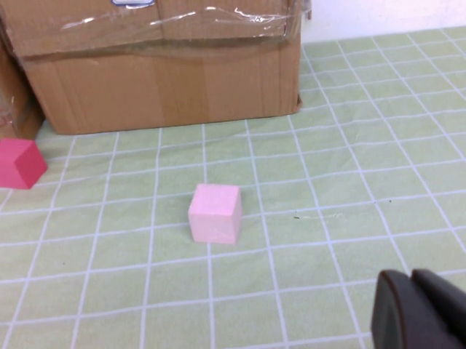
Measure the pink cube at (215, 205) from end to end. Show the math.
True size ≈ 4.6 cm
Edges: (213, 242), (217, 185)
Apparent size = √((217 − 213)² + (242 − 185)²) = 57 px
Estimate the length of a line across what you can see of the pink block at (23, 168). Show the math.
True size ≈ 4.6 cm
Edges: (23, 139), (23, 188)
Apparent size = 188 − 139 = 49 px
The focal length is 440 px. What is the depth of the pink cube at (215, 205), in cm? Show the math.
Distance = focal length × true size / apparent size = 440 × 4.6 / 57 = 35.5 cm
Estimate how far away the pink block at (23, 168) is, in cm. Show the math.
Distance = focal length × true size / apparent size = 440 × 4.6 / 49 = 41.3 cm
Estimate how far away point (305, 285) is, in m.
0.32
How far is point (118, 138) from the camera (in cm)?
47.5
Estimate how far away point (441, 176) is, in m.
0.39
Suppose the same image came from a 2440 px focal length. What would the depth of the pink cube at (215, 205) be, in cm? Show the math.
Distance = focal length × true size / apparent size = 2440 × 4.6 / 57 = 196.9 cm
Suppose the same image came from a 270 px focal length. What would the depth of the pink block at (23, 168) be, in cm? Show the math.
Distance = focal length × true size / apparent size = 270 × 4.6 / 49 = 25.3 cm
